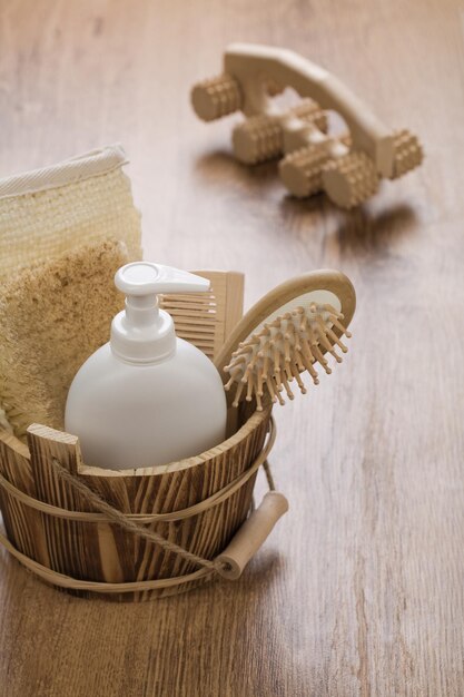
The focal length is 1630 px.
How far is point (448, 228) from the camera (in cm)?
130.1
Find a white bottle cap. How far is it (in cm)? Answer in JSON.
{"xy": [145, 312], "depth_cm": 87.2}
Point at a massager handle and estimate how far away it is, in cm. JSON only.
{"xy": [311, 86], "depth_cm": 136.3}
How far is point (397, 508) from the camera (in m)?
1.018
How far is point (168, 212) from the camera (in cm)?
131.7
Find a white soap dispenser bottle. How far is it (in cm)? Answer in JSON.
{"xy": [147, 382], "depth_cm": 87.4}
